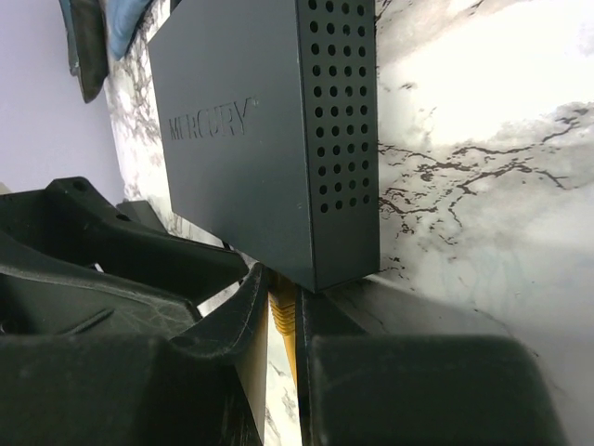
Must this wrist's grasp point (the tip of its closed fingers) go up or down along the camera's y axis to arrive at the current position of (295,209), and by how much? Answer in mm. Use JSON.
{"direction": "up", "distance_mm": 24}

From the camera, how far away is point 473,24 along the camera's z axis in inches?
2.97

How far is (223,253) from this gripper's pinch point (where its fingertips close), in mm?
44

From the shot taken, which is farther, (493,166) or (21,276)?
(21,276)

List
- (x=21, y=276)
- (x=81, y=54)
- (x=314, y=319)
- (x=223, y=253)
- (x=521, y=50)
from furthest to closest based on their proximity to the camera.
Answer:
(x=81, y=54) → (x=223, y=253) → (x=21, y=276) → (x=314, y=319) → (x=521, y=50)

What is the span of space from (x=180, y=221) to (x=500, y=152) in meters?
0.291

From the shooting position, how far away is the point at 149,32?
0.293 metres

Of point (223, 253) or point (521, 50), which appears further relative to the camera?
point (223, 253)

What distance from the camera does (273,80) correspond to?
98 millimetres

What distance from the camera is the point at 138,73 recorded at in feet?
1.171

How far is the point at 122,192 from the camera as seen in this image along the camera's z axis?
664 mm

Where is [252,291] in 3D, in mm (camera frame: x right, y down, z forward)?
(-14, 20, 111)

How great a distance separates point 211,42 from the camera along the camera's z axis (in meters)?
0.127

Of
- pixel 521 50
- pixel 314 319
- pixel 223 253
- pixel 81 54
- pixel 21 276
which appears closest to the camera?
pixel 521 50

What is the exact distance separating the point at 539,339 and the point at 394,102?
0.215 feet

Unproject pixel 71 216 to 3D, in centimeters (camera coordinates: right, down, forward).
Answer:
(-12.3, -0.4, 19.5)

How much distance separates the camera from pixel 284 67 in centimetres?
9.2

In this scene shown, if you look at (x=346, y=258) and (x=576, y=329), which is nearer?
(x=576, y=329)

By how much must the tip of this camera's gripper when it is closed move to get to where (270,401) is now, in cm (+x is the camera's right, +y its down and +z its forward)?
(-1.1, 8.7, 6.9)

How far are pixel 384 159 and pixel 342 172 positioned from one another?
0.014 metres

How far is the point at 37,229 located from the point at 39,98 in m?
0.535

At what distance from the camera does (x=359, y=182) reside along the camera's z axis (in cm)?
10.3

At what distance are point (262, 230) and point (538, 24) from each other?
3.53 inches

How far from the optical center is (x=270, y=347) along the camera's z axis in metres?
0.202

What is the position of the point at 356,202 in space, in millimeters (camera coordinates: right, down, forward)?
(16, -6, 104)

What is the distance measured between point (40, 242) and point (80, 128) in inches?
20.95

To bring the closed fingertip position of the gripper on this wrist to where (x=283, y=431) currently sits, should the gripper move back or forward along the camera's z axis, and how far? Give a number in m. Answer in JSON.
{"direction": "forward", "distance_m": 0.061}
